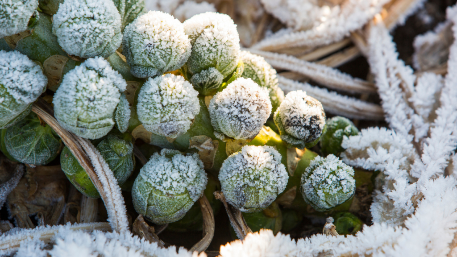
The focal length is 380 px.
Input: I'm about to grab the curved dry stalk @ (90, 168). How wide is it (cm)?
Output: 1 centimeter.
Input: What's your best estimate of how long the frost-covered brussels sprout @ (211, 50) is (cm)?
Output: 4 centimeters.
